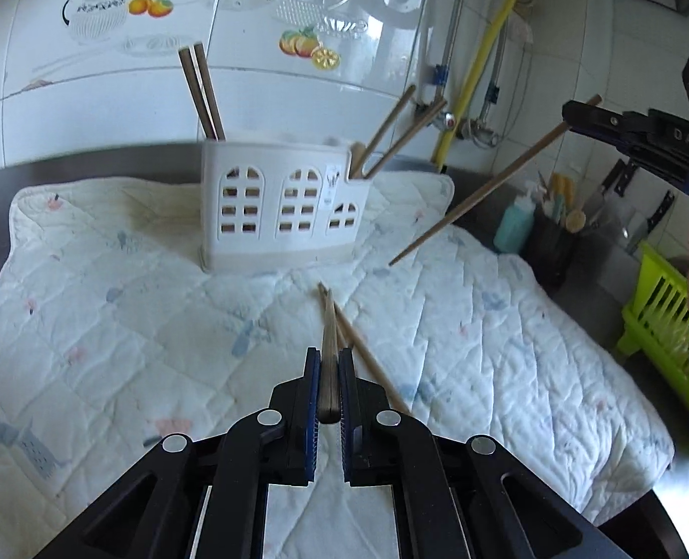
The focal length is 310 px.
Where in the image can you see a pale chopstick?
(478,193)

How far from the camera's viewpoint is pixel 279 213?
12.18 inches

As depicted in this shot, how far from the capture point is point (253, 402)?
199mm

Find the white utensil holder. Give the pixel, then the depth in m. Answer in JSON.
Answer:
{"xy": [278, 205], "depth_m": 0.304}

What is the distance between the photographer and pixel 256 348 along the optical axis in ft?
0.79

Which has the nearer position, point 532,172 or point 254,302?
point 254,302

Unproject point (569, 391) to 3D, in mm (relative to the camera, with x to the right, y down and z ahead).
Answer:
(257, 126, 264)

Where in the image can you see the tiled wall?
(78, 81)

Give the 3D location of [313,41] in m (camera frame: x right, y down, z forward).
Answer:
(-0.042, -0.351, 0.352)

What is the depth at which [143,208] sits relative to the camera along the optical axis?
34.9cm

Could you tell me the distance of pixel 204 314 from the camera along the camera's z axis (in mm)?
258

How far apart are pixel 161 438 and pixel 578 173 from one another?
0.80m

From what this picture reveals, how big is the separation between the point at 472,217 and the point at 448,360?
52.6cm

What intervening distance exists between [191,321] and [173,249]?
0.423ft

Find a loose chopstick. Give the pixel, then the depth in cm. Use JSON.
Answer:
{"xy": [368, 356], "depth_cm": 26.1}

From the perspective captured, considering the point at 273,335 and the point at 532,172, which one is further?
the point at 532,172

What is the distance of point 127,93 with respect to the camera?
0.28 meters

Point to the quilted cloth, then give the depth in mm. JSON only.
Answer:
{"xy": [128, 306], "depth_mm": 237}

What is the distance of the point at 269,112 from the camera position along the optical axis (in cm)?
39.7

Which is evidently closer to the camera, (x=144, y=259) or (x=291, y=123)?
(x=144, y=259)

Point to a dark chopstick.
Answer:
[329, 350]

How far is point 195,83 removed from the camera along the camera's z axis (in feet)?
0.62

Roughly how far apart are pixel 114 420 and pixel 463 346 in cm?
31.8
